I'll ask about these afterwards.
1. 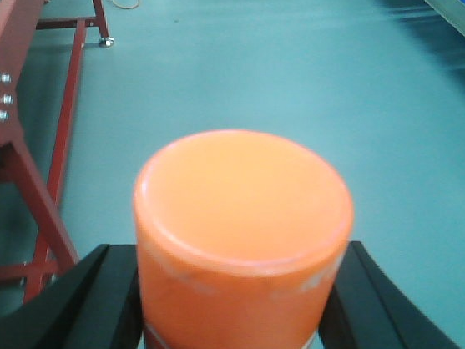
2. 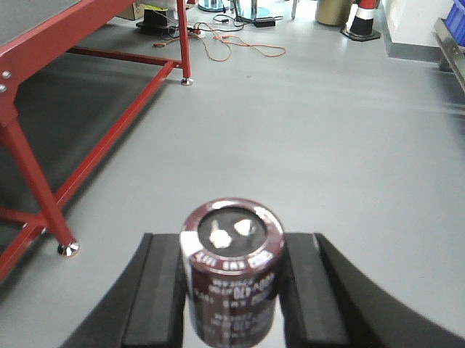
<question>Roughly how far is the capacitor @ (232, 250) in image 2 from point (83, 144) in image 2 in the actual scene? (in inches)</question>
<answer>About 73.7 inches, straight-line.</answer>
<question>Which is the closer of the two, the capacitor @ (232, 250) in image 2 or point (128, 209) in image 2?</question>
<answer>The capacitor @ (232, 250) in image 2 is nearer the lens.</answer>
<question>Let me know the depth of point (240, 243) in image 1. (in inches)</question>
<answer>3.4 inches or so.</answer>
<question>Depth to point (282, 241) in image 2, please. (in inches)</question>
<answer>4.6 inches or so.</answer>
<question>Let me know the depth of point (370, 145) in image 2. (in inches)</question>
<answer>It's 72.6 inches away.</answer>
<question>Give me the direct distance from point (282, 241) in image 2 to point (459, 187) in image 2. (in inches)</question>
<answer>Somewhere around 71.7 inches.</answer>
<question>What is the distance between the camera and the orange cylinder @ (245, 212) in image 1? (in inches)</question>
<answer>I'd estimate 3.7 inches.</answer>
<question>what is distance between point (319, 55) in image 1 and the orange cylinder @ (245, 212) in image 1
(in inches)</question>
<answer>Close to 81.0 inches.</answer>
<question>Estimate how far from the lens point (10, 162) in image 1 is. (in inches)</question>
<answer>It's roughly 30.0 inches from the lens.</answer>
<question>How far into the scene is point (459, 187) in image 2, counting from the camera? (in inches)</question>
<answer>Estimated at 64.3 inches.</answer>
